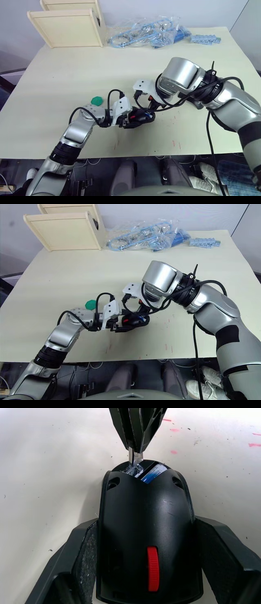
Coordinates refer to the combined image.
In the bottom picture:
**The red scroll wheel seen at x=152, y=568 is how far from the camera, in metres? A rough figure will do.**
About 0.07 m.

